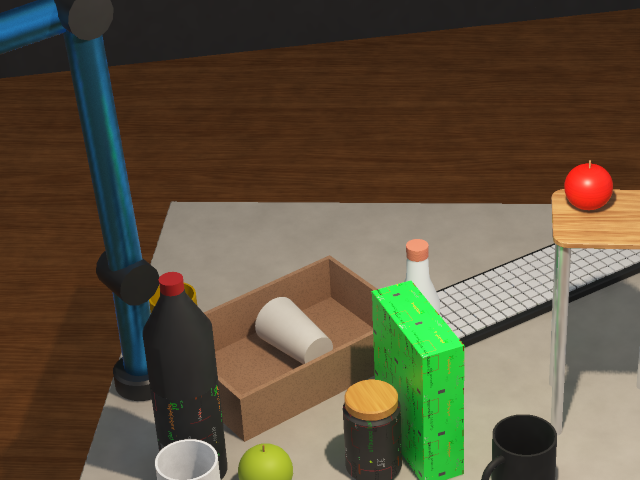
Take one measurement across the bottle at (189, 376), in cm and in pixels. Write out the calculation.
Actual size ~ 8.4 cm
Edge pixels: (149, 381), (216, 373)
Size in pixels = sqrt((216 - 149)**2 + (381 - 373)**2) = 67 px
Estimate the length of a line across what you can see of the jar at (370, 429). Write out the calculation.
Actual size ~ 7.2 cm
Edge pixels: (344, 430), (400, 429)
Size in pixels = sqrt((400 - 344)**2 + (430 - 429)**2) = 56 px
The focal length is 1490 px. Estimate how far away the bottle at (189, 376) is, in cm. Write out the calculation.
Distance = focal length * actual size / size in pixels = 1490 * 8.4 / 67 = 186.8 cm
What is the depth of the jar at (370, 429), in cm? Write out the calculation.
Distance = focal length * actual size / size in pixels = 1490 * 7.2 / 56 = 191.6 cm
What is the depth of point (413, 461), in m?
1.961
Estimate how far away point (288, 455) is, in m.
1.938
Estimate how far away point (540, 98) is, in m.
4.092
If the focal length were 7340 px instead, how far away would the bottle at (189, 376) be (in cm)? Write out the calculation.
Distance = focal length * actual size / size in pixels = 7340 * 8.4 / 67 = 920.2 cm
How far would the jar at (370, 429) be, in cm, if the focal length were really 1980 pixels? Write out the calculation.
Distance = focal length * actual size / size in pixels = 1980 * 7.2 / 56 = 254.6 cm
